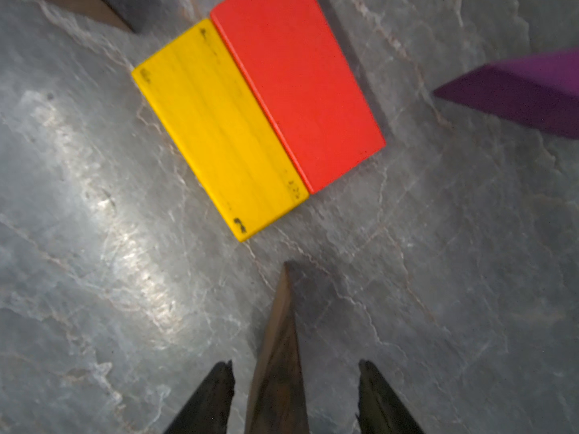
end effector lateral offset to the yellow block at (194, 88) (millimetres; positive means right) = -30
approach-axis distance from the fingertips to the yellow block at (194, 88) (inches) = 1
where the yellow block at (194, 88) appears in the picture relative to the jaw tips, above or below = above
